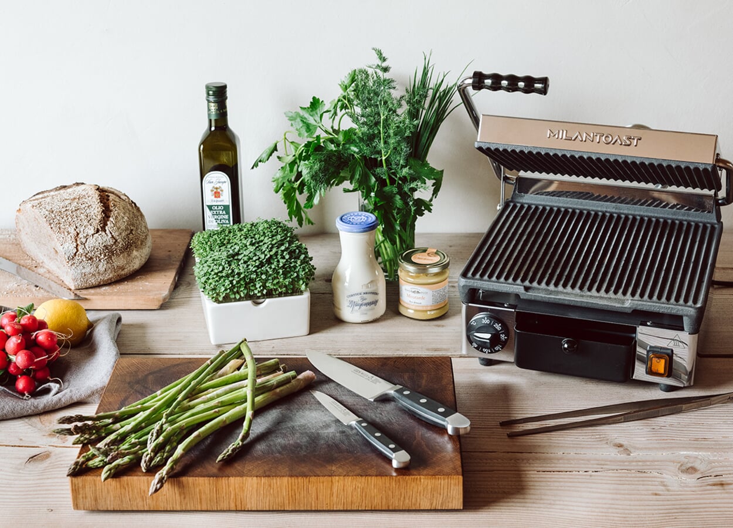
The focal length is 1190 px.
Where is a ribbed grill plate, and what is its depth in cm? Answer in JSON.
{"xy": [595, 256], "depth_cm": 154.5}
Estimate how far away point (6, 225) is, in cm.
199.3
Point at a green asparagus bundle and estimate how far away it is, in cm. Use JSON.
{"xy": [182, 414], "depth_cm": 137.2}
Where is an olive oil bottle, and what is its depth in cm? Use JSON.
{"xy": [219, 164], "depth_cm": 179.6}
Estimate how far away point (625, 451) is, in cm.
138.6
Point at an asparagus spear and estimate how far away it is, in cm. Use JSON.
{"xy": [225, 422], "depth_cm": 136.8}
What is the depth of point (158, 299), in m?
1.709
